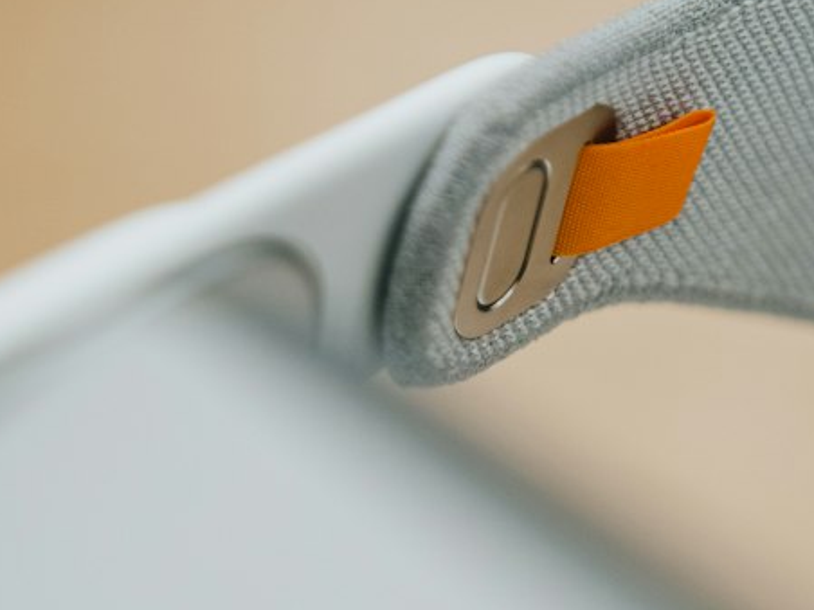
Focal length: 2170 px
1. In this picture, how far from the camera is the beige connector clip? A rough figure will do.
0.15m
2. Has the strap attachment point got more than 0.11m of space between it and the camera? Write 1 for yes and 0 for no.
1
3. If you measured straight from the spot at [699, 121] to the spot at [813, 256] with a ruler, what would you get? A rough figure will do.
0.02m
